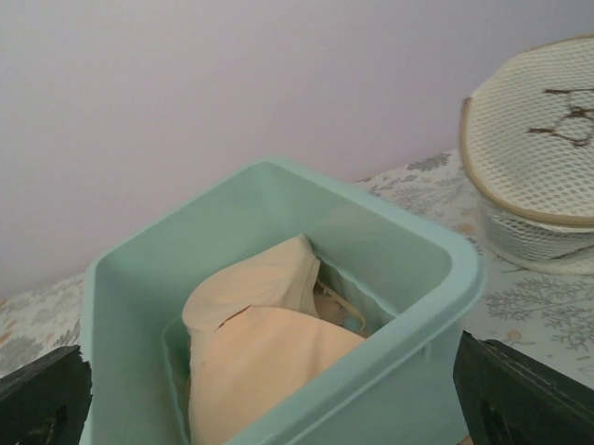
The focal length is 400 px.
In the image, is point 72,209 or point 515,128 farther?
point 72,209

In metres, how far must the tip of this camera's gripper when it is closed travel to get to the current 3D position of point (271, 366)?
0.18

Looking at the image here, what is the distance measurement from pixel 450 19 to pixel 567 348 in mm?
386

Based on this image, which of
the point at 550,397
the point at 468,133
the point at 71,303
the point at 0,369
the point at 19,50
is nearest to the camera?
the point at 550,397

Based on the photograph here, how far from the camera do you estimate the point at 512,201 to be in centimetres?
29.4

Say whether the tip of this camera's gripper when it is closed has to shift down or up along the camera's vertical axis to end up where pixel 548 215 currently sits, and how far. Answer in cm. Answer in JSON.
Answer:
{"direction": "up", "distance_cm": 3.9}

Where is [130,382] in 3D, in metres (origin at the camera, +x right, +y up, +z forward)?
(-0.116, -0.112, 0.269)

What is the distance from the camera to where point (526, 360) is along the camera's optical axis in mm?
81

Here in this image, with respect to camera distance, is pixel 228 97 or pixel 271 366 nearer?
pixel 271 366

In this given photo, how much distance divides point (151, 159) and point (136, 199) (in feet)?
0.28

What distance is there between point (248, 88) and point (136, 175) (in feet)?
0.78

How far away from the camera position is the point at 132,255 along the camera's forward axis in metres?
0.38

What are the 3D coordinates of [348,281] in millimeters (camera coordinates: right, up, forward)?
(46, -53, 362)

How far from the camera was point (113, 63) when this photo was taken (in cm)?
53.0

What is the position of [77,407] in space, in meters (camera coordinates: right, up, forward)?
(-0.051, -0.043, 0.088)

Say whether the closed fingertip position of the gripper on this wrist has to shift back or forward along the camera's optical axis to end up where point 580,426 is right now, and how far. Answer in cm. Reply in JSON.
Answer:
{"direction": "back", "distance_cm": 3.2}

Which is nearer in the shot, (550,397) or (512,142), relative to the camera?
(550,397)

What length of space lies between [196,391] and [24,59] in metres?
0.53

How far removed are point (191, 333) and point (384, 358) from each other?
0.658ft

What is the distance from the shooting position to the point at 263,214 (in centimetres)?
42.2

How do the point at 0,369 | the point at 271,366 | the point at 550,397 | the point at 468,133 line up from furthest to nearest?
the point at 0,369 > the point at 468,133 > the point at 271,366 > the point at 550,397

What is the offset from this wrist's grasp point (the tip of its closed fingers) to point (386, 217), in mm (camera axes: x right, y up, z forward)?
(57, 38, 146)

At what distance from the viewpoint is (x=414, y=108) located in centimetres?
54.7

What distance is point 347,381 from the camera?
15.8 cm

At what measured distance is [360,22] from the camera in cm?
49.1

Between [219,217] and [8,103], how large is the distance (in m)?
0.43

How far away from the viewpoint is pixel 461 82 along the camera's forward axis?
526 mm
